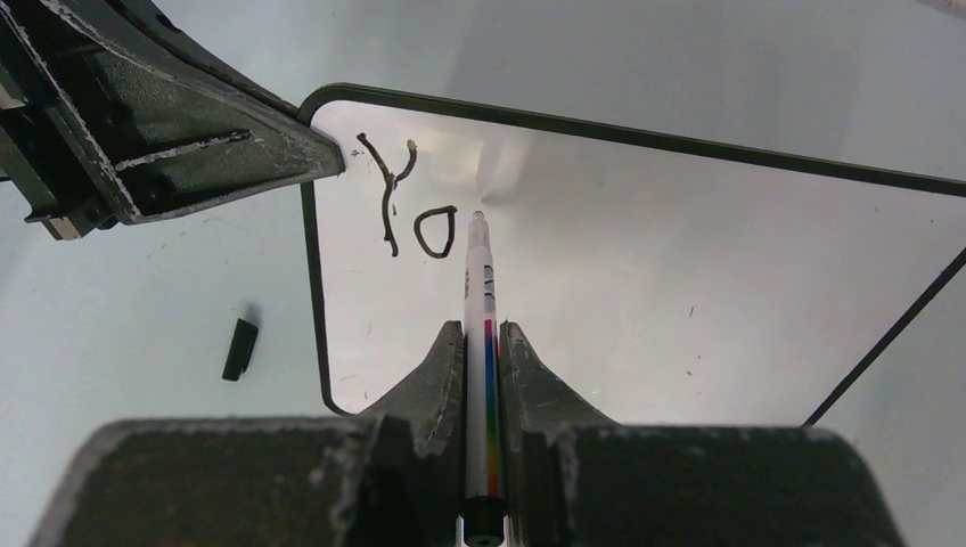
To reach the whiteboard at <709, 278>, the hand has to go right.
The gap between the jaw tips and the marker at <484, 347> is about 3.2 cm.
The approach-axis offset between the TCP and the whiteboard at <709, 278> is 6.3 cm.
